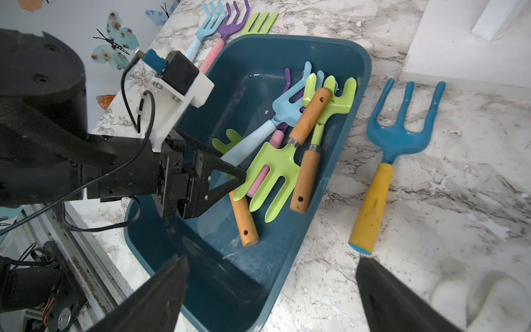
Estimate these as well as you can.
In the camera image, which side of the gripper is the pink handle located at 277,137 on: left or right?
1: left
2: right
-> 2: right
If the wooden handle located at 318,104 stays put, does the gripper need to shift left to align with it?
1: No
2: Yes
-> 1: No
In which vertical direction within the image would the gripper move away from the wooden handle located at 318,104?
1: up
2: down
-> 2: down
